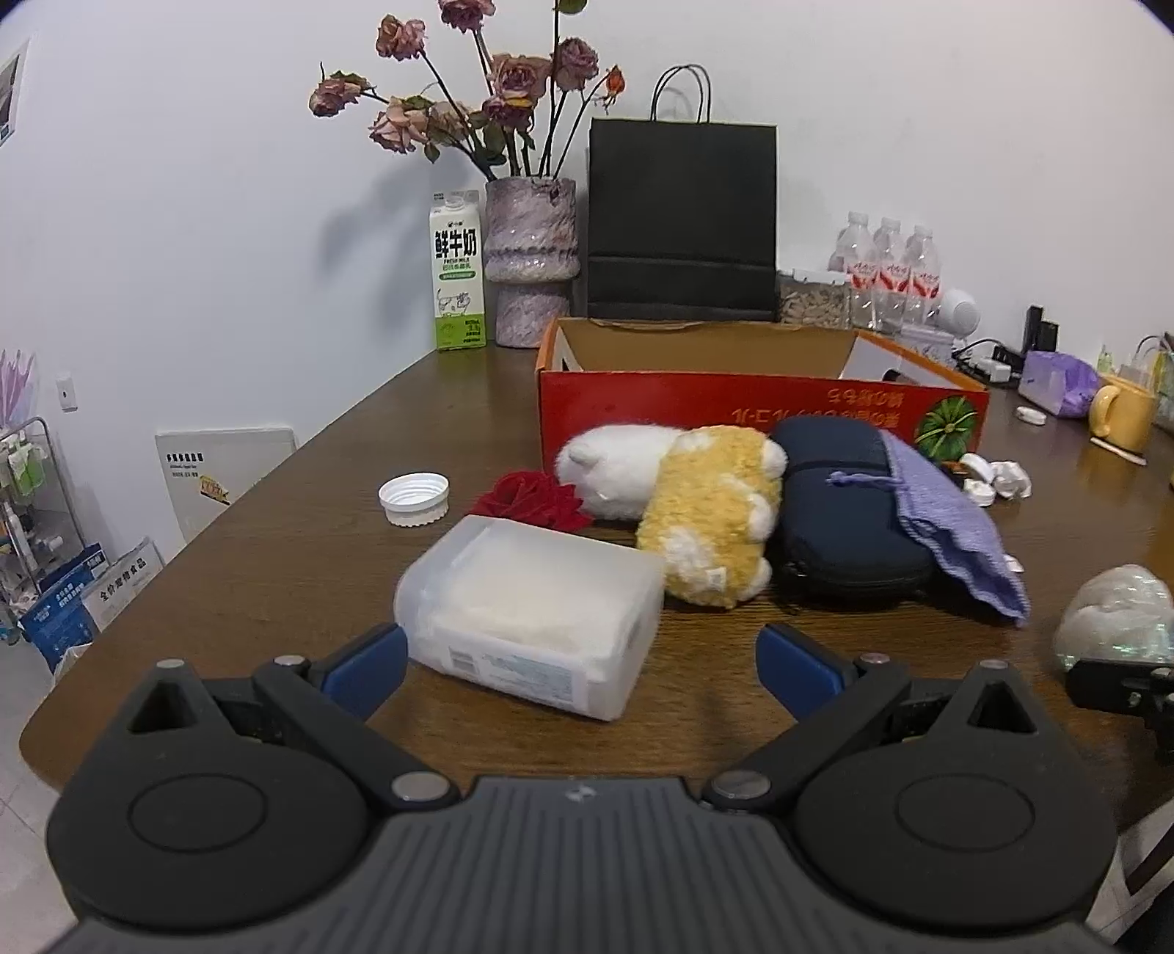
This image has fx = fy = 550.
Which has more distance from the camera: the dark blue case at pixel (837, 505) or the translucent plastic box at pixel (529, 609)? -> dark blue case
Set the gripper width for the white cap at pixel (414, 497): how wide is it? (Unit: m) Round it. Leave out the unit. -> 0.04
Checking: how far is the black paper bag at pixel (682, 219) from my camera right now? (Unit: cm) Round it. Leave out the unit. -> 66
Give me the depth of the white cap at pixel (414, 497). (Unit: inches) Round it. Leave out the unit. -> 12
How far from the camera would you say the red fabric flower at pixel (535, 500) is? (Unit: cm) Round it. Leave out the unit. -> 25
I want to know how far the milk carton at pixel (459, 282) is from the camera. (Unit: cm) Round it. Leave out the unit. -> 73
